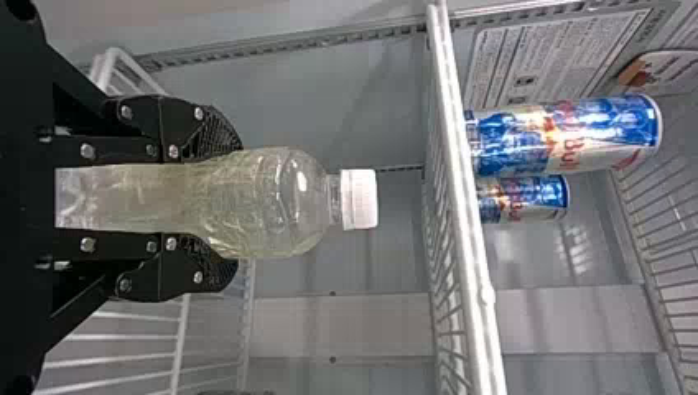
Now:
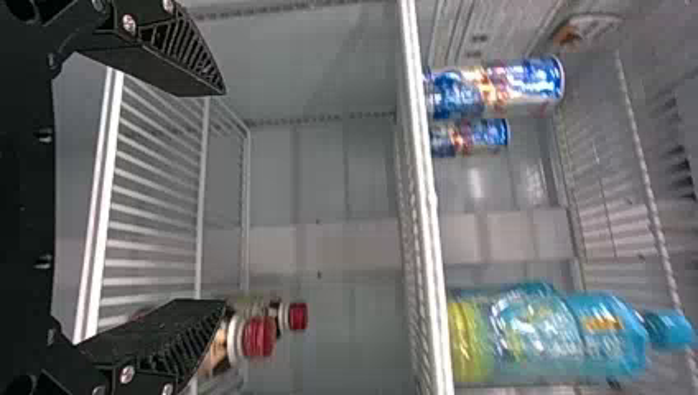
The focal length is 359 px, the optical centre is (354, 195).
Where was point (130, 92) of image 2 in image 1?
hidden
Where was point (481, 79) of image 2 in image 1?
[543, 123]
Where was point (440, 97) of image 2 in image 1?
[487, 147]
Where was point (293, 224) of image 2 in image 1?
[304, 295]
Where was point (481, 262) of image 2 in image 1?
[535, 352]
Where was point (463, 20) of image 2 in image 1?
[506, 59]
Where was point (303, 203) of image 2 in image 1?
[317, 269]
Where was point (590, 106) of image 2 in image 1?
[662, 159]
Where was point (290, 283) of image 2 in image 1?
[297, 368]
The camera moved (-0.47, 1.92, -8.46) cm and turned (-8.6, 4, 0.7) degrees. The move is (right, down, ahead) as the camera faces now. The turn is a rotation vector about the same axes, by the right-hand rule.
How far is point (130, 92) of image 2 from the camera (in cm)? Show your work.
Match in image 1: hidden, so can't triangulate
Depth ≈ 34.6 cm
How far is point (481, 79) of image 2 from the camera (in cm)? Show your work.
Match in image 1: (543, 123)
Lens distortion: small
With the camera's turn undone = (543, 123) rotated by (8.6, -4, -0.7) degrees = (518, 66)
Parallax in x = 518 − 481 = 37 px
Pixels from centre = 518 − 354 = 164 px
Depth = (focal length × move right − pixels from centre × move ahead) ÷ parallax = (359 × (-0.47) − 164 × (-8.46)) ÷ 37 = (-168.73 − (-1387.44)) ÷ 37 = 1218.71 ÷ 37 = 32.9 cm
